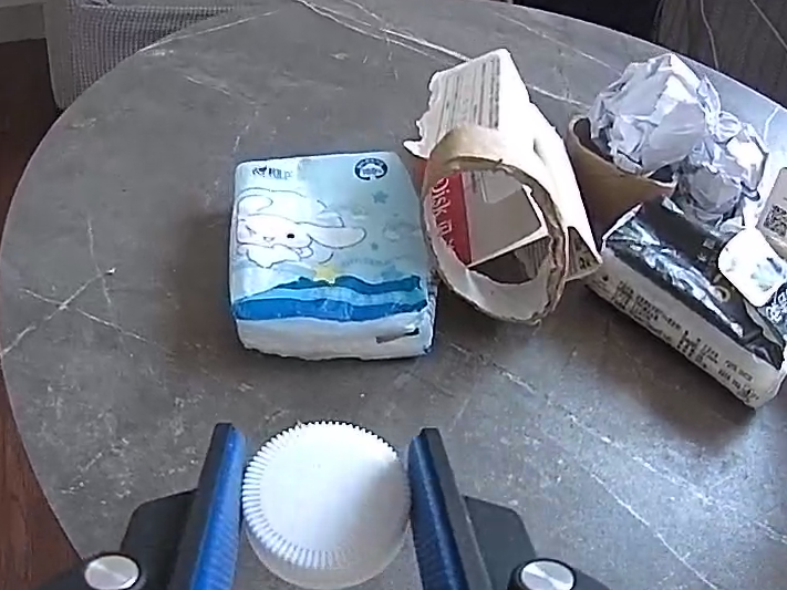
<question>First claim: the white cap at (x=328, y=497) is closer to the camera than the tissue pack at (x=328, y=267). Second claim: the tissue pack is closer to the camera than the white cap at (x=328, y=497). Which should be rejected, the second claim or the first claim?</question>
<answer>the second claim</answer>
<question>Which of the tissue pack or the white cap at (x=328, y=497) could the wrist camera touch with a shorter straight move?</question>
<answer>the white cap</answer>
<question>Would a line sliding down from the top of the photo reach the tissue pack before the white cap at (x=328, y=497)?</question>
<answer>yes</answer>
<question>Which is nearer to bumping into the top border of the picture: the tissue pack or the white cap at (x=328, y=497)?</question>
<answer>the tissue pack</answer>
